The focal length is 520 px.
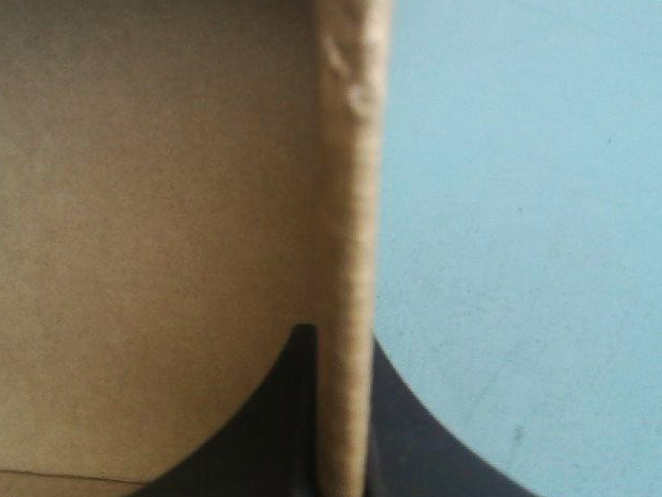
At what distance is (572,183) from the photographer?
1.217 feet

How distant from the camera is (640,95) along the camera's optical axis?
1.277 ft

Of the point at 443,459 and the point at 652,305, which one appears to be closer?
the point at 443,459

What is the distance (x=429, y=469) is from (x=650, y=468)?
0.340m

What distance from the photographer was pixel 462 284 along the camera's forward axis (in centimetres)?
35.0

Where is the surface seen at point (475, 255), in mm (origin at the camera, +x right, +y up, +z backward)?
(97, -5, -355)

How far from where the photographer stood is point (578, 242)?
362 mm

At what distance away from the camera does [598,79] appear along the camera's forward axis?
1.280 ft

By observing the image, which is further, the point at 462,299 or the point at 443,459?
the point at 462,299

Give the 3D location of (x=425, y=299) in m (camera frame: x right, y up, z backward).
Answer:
(0.062, -0.033, -0.346)

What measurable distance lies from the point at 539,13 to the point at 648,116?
0.366 ft

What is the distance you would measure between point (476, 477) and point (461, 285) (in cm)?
29.0

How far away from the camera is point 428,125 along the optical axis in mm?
374

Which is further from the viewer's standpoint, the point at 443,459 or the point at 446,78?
the point at 446,78

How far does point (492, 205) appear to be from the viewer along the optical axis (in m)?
0.363

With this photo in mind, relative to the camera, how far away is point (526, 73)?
1.270 feet

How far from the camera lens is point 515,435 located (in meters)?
0.332

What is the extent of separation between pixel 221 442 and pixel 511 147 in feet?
1.138

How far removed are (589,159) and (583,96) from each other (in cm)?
4.9

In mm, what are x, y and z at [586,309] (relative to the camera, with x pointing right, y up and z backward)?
(168, -40, -352)
